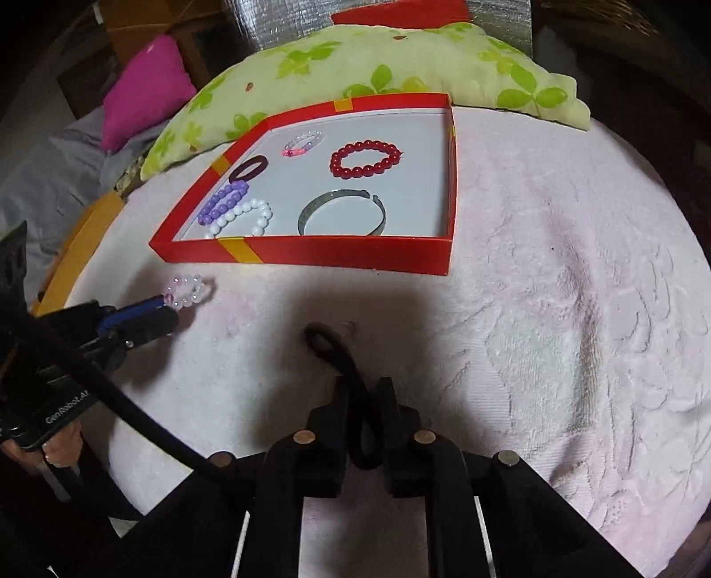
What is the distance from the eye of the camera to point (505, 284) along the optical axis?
0.473 ft

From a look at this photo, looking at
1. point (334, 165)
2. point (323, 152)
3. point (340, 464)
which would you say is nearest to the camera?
point (340, 464)

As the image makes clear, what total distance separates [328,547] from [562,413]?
132 millimetres

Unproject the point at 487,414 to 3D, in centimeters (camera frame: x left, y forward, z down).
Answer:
(-6.0, 11.2, 4.7)

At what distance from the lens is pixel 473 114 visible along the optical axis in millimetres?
268

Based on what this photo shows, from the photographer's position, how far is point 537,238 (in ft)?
0.52

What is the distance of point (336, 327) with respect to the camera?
15.0 centimetres

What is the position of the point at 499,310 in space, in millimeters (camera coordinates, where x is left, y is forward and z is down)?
(-76, 137, -2)

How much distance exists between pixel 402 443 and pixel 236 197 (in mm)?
258

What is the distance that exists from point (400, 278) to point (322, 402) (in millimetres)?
82

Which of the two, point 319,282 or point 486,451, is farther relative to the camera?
point 319,282

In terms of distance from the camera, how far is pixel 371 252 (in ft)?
0.49

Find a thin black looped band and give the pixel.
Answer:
(342, 355)

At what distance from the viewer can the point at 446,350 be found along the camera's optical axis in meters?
0.13

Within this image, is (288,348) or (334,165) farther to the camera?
(334,165)

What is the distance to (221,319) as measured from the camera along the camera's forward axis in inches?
6.71

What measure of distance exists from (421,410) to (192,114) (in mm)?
609

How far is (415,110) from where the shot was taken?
267 millimetres
